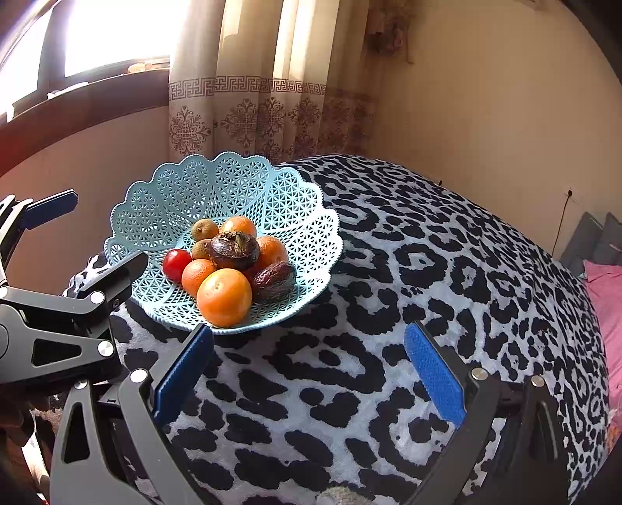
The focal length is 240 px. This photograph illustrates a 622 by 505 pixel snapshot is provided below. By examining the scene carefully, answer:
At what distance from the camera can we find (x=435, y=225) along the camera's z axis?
333mm

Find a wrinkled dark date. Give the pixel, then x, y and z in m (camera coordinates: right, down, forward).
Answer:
(274, 281), at (-0.025, 0.018, 0.174)

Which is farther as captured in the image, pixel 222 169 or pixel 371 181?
pixel 371 181

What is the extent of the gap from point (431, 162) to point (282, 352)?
1636mm

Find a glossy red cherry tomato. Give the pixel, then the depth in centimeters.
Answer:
(177,265), 18.6 centimeters

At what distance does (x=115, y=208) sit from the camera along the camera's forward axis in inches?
6.32

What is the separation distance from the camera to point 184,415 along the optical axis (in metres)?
0.118

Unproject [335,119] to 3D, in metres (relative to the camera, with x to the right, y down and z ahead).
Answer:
(0.141, -0.742, 1.137)

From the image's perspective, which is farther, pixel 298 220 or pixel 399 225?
pixel 399 225

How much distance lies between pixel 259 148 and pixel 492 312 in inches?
30.17

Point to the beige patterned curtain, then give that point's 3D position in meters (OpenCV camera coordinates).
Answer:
(249, 116), at (-0.170, -0.396, 0.581)

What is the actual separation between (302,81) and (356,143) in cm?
85.1

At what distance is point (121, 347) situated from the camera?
133mm

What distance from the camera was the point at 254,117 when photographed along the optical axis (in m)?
0.592

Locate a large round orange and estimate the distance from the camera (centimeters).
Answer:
[224, 297], 14.3 centimeters

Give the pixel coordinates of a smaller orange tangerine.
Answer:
(197, 277)

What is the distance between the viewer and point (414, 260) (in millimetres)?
270

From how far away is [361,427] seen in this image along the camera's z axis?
13.3 centimetres

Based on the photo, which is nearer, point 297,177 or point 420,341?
point 420,341

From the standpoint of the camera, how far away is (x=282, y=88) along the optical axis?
2.205ft

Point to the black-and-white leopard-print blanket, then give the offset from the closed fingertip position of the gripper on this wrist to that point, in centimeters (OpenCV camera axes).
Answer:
(447, 272), offset (16.9, -1.7, 13.0)

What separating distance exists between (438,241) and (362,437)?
26.5 centimetres

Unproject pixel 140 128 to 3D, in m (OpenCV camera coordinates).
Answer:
(-0.446, -0.338, 0.450)
